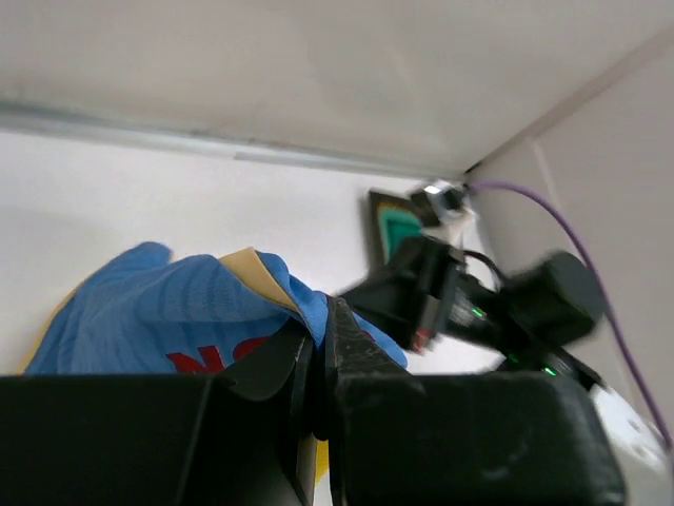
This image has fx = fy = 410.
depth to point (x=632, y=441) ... 33.6 centimeters
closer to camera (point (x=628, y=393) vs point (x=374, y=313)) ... point (x=374, y=313)
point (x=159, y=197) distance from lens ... 51.0 centimeters
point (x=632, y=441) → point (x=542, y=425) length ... 40.3 centimeters
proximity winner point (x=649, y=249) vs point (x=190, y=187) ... point (x=190, y=187)
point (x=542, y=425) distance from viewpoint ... 3.1 centimeters
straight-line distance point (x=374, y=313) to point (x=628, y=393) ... 61.0 centimeters
